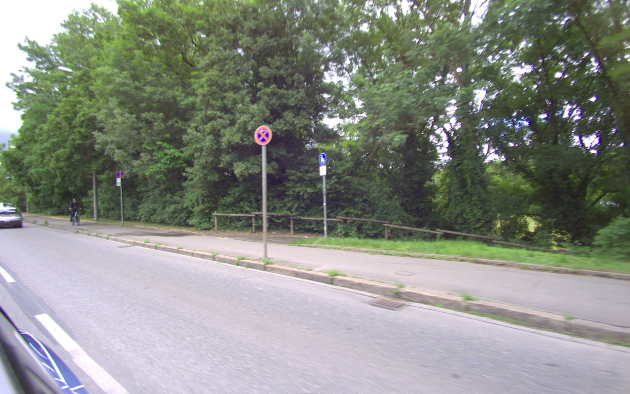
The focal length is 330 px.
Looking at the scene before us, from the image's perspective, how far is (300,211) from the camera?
1405 cm

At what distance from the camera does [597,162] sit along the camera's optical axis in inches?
591

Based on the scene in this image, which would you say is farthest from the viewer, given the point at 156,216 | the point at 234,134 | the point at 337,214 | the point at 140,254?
the point at 156,216

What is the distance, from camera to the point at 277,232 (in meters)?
14.2

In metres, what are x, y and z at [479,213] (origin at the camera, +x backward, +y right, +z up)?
(-13.15, 6.81, -0.68)

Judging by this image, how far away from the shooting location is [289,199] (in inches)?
550

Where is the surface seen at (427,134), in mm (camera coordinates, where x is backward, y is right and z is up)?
(-19342, 6902, 3502)

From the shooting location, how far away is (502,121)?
742 inches

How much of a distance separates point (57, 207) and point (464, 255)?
164 ft

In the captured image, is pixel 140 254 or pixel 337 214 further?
pixel 337 214

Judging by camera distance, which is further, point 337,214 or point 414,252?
point 337,214

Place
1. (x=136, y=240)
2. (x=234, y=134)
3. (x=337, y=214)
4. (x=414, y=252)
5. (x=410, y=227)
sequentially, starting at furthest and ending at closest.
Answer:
(x=410, y=227) → (x=337, y=214) → (x=136, y=240) → (x=234, y=134) → (x=414, y=252)

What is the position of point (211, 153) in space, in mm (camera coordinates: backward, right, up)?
(-13103, -3951, 1654)

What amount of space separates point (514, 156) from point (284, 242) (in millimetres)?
12976

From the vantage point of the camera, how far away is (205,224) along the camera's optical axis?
575 inches

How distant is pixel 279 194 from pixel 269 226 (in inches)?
56.2

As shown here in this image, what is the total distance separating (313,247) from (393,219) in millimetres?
5829

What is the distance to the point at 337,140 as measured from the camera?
1437cm

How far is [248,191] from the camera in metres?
14.3

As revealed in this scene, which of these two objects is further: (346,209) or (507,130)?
(507,130)

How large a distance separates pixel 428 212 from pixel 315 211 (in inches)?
329

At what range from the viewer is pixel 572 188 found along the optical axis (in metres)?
16.6

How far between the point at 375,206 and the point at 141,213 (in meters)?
15.4
